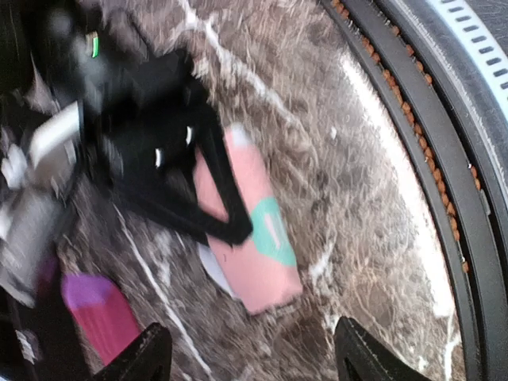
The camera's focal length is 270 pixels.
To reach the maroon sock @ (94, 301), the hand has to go left.
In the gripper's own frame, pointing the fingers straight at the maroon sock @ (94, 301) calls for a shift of 155 millimeters to the left and 104 millimeters down.
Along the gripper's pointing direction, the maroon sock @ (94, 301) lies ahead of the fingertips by 99 millimeters.
